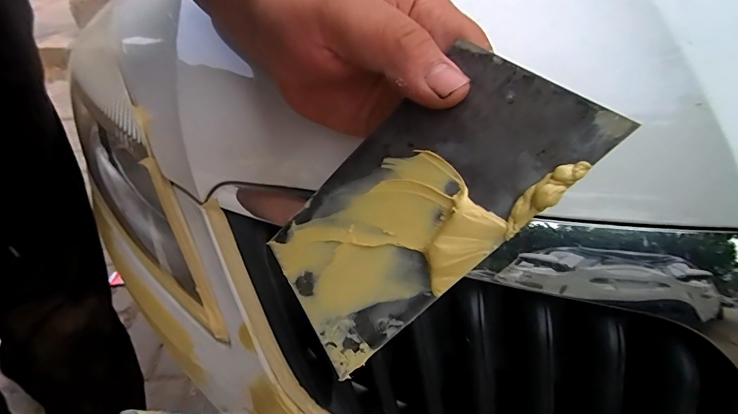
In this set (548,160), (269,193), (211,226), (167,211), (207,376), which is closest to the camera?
(548,160)

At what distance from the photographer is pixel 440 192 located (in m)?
0.155

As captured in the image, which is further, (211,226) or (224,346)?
(224,346)

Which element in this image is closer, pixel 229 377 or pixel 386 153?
pixel 386 153

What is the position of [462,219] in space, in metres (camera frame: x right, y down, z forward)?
(0.034, 0.004, 0.142)

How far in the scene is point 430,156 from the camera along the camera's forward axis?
15.9 cm

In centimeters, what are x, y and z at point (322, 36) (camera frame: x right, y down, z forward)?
(-1.9, -7.1, 16.4)

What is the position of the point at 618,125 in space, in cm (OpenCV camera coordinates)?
(8.1, -2.6, 12.7)

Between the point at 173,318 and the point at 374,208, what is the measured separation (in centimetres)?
32.4

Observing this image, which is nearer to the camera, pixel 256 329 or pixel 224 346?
pixel 256 329

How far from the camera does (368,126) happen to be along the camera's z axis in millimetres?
221

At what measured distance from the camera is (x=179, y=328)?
0.393m

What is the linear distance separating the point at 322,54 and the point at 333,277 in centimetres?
9.7

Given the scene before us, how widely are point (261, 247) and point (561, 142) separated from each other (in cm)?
22.0

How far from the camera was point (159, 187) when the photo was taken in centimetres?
33.8

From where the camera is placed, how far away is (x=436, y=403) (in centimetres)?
26.9

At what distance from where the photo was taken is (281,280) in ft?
0.944

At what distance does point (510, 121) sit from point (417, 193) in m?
0.045

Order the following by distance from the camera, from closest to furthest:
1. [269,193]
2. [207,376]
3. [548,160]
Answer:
1. [548,160]
2. [269,193]
3. [207,376]

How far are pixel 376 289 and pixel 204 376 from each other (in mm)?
304

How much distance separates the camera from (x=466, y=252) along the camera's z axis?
14.2 cm

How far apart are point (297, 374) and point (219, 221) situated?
0.138 m

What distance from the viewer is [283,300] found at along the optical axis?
28.7 centimetres
